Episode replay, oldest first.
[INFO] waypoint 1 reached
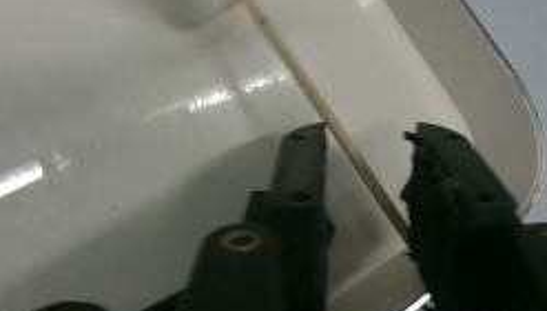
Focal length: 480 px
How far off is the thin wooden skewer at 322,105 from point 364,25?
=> Somewhere around 0.034m.
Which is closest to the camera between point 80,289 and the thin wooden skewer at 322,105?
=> Point 80,289, I think.
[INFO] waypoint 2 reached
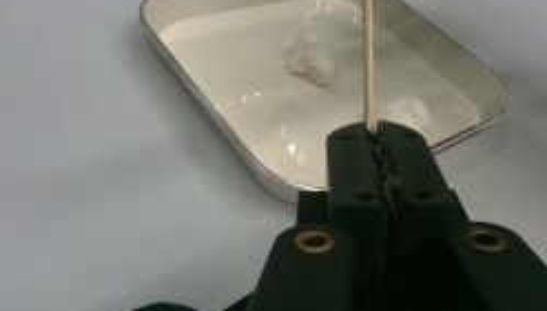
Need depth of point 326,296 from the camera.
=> Roughly 0.062m.
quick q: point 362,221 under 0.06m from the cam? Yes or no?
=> no
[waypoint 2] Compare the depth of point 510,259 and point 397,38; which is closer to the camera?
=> The nearer one is point 510,259.
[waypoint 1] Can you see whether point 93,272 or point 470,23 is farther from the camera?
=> Point 470,23 sits farther back.
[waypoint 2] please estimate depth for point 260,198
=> Somewhere near 0.192m.
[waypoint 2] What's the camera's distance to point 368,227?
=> Around 0.079m.
